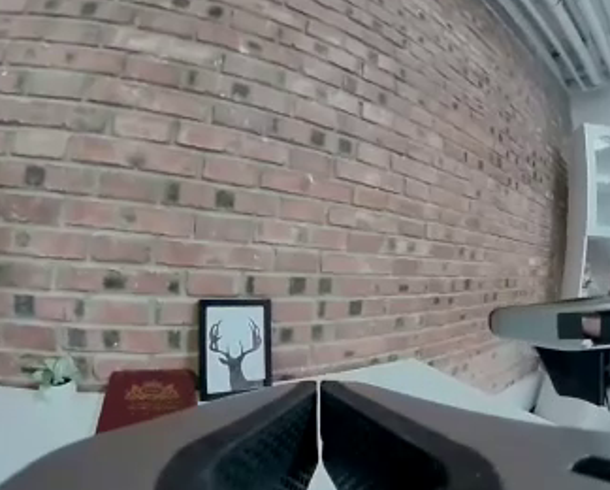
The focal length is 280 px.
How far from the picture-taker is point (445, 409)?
78mm

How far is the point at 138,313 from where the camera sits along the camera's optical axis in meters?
0.497

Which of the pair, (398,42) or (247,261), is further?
(398,42)

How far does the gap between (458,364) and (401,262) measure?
587 millimetres

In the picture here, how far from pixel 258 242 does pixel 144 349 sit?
0.320 metres

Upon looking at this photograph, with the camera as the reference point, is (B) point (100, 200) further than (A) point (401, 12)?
No

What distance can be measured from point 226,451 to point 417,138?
3.006ft

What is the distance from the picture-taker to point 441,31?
2.825ft

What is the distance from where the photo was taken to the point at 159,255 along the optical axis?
0.511 metres

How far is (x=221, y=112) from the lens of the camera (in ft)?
1.786

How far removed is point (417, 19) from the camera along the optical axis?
31.41 inches

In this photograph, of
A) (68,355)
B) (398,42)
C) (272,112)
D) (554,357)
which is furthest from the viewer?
(398,42)

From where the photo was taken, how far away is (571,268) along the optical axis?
134.1 centimetres

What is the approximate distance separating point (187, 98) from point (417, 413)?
0.614m

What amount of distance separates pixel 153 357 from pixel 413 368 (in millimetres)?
680

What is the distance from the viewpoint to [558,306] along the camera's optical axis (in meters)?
0.156

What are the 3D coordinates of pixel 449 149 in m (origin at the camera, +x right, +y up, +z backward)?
(0.493, 0.331, -0.890)

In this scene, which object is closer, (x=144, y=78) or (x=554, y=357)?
(x=554, y=357)

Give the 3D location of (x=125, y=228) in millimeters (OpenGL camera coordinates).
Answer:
(-331, 30, -479)

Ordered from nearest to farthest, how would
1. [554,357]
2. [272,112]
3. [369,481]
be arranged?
[369,481] < [554,357] < [272,112]

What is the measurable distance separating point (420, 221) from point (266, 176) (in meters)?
0.504

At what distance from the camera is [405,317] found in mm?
834

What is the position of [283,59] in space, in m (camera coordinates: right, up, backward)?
(-0.053, 0.432, -0.596)
